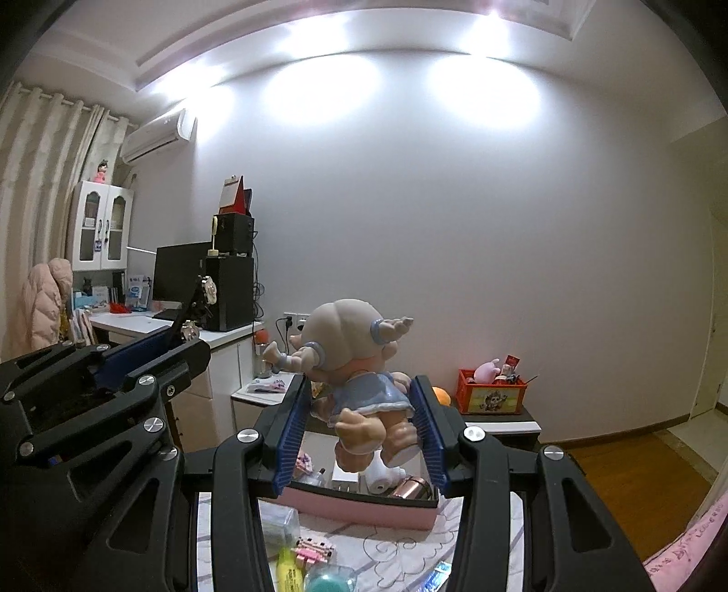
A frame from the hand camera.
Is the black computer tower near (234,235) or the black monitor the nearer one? The black computer tower
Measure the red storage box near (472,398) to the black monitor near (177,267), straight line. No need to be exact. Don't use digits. One thousand seven hundred sixty millimetres
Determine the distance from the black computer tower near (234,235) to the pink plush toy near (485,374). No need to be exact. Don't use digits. One thousand three hundred fifty-nine millimetres
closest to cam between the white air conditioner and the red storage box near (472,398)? The red storage box
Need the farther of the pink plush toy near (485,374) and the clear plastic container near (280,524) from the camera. The pink plush toy
